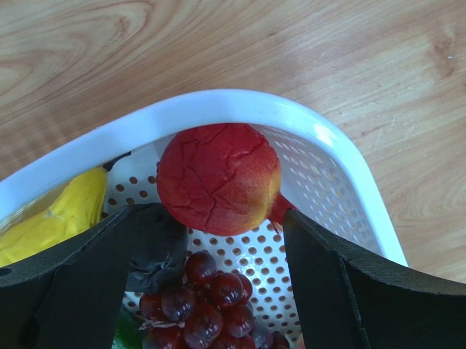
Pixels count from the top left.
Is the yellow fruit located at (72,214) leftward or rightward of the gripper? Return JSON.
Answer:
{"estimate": "left"}
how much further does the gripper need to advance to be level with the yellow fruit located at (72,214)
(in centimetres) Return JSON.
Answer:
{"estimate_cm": 1.4}
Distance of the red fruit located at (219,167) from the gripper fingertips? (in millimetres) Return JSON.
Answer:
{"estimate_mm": 24}
